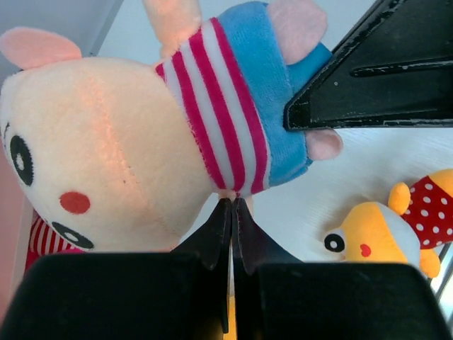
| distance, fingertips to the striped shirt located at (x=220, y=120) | 4.9 centimetres |
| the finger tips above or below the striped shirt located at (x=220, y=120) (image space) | below |
